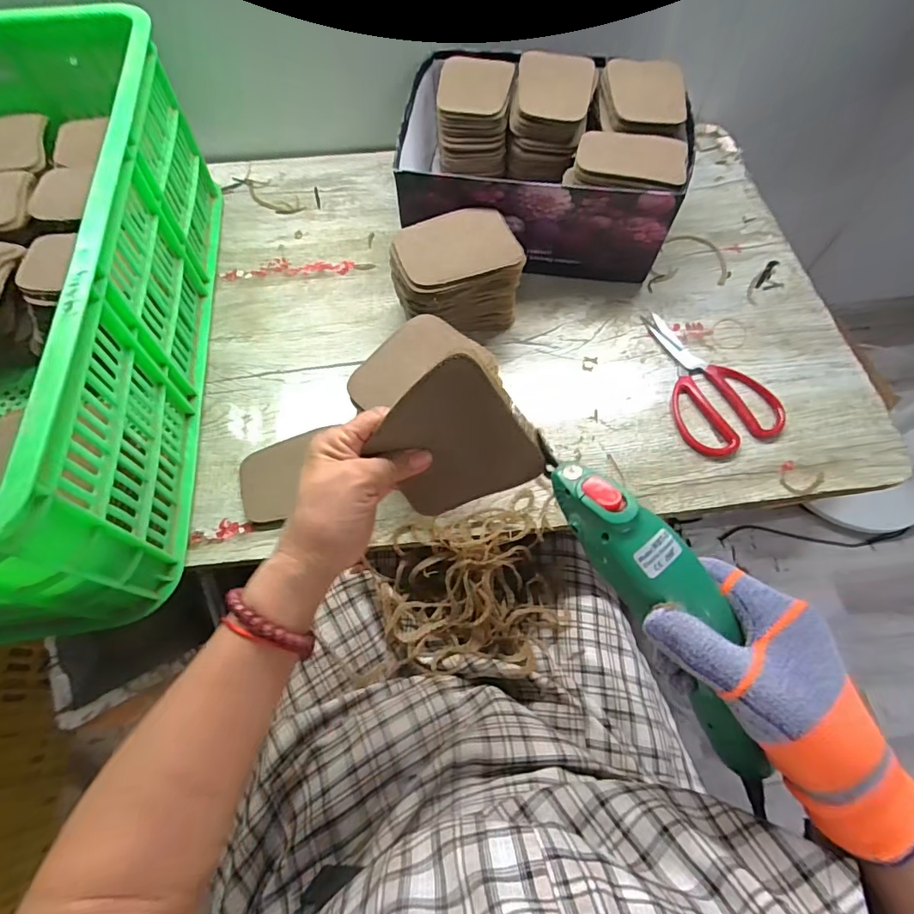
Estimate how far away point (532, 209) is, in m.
0.535
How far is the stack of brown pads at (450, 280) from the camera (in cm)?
53.7
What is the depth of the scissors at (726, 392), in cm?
53.3
